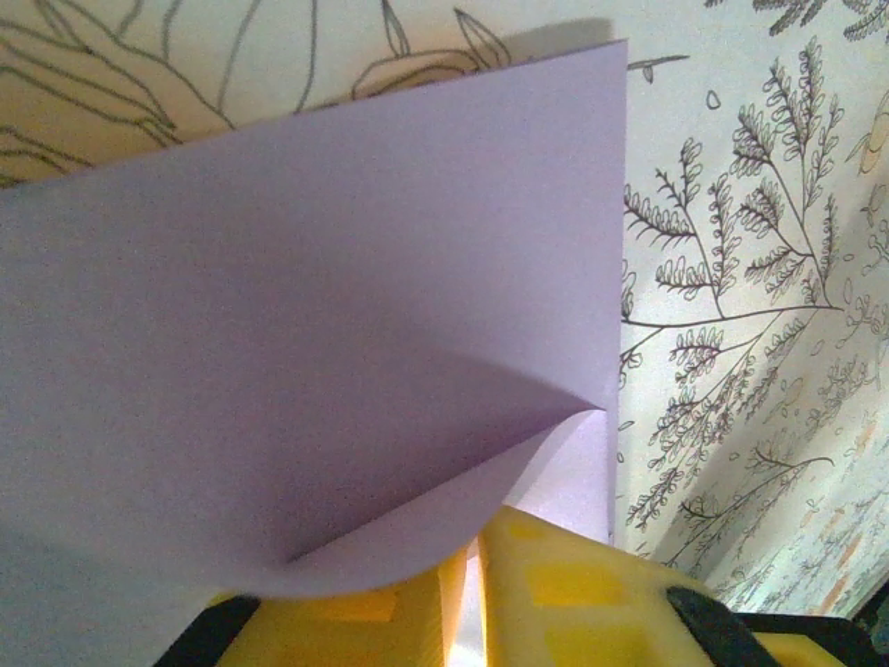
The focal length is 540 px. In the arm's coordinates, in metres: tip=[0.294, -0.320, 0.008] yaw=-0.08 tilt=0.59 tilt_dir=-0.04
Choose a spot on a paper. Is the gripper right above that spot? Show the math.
Paper: pixel (279, 327)
Where the gripper would land: (459, 532)
Offset right in the image: about -0.025 m
Offset up in the image: about 0.046 m
Image right, in the arm's axes = (cos(yaw), sin(yaw)) = (cos(-0.08), sin(-0.08)) = (0.997, -0.080)
Image up, in the arm's axes = (-sin(yaw), cos(yaw)) = (0.080, 0.997)
Move = offset right * image right + offset up * image up = -0.025 * (0.997, -0.080) + 0.046 * (0.080, 0.997) = (-0.021, 0.048) m
Goal = tip + move = (0.294, -0.320) + (-0.021, 0.048) = (0.273, -0.272) m
Length of the move = sqrt((-0.021)^2 + 0.048^2) = 0.052 m
Lined up (within 0.02 m)? 0.052 >= 0.02, so no
